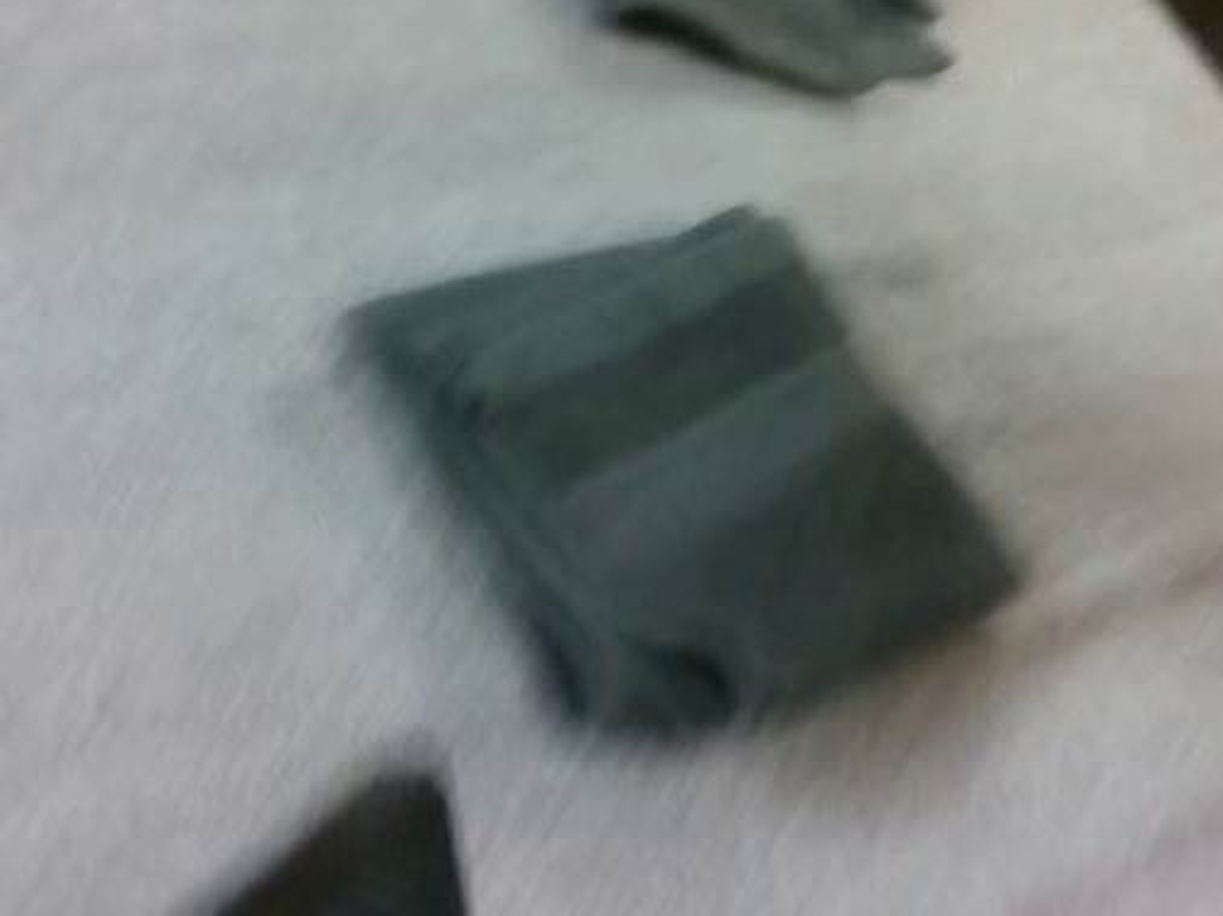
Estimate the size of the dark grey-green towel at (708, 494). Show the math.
Actual size: about 13.4 cm
Edge pixels: (576, 256), (818, 691)
Apparent size = sqrt((818 - 576)^2 + (691 - 256)^2) = 498 px
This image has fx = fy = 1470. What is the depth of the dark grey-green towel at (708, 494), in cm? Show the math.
Distance = focal length * actual size / apparent size = 1470 * 13.4 / 498 = 39.6 cm
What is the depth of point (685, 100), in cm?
52.8
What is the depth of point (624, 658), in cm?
36.7
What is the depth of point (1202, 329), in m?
0.604
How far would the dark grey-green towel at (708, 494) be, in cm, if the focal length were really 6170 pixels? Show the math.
Distance = focal length * actual size / apparent size = 6170 * 13.4 / 498 = 166.0 cm
